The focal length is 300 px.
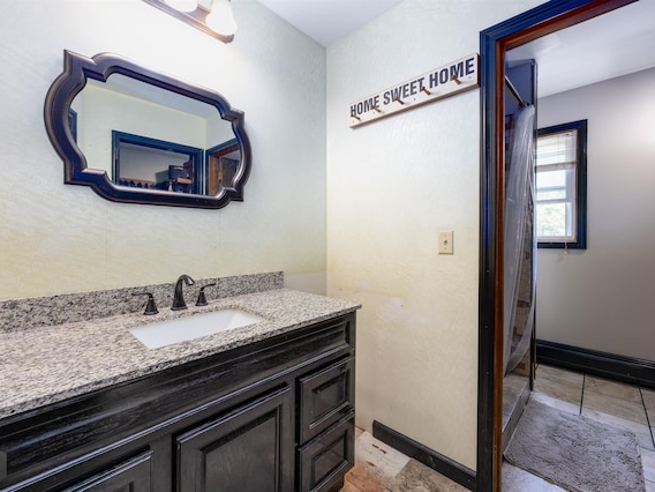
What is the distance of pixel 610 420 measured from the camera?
2.00m

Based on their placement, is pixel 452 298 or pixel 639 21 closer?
pixel 452 298

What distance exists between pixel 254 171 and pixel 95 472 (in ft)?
4.52

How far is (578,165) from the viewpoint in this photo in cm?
270

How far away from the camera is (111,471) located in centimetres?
70

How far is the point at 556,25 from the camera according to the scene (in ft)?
4.10

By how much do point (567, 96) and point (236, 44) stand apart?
2.92m

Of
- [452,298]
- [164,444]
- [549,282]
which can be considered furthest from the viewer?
[549,282]

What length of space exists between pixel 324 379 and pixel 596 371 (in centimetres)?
275

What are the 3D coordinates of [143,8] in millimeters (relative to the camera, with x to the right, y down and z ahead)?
(-794, -1020, 1252)

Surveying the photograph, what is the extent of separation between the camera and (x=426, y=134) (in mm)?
1592

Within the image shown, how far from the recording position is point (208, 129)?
1480mm

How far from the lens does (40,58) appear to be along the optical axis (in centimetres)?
103

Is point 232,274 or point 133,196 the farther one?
point 232,274

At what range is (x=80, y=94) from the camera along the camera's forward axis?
1.10m

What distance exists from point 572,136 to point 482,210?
2185 mm

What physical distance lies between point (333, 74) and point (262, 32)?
540 millimetres

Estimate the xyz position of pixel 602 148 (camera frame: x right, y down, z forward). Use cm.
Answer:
(234, -83, 260)

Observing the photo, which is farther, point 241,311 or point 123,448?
point 241,311

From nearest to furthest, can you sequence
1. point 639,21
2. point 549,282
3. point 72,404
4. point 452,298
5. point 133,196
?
1. point 72,404
2. point 133,196
3. point 452,298
4. point 639,21
5. point 549,282

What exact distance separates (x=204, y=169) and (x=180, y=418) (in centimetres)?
110

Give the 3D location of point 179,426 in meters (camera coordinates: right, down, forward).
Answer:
(-0.42, 0.51, 0.82)

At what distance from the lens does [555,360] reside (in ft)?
9.23
